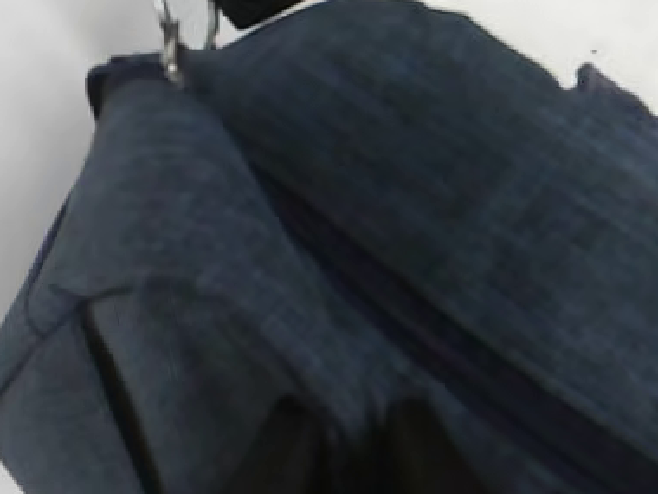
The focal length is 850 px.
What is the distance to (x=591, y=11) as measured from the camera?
0.288 meters

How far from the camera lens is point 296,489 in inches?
3.62

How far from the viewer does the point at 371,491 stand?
10.7 cm

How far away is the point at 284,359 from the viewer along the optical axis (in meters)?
0.109

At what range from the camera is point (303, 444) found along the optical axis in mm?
102

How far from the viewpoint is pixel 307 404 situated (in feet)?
0.359

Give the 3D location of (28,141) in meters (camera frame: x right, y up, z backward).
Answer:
(-0.088, 0.031, -0.250)

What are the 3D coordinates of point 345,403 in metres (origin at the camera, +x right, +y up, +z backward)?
(0.002, -0.020, -0.108)

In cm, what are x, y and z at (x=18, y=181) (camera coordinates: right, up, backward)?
(-9.0, 1.9, -24.7)

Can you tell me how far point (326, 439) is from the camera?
4.18 inches

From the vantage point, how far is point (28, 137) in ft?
0.820

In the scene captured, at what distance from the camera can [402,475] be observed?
3.91 inches
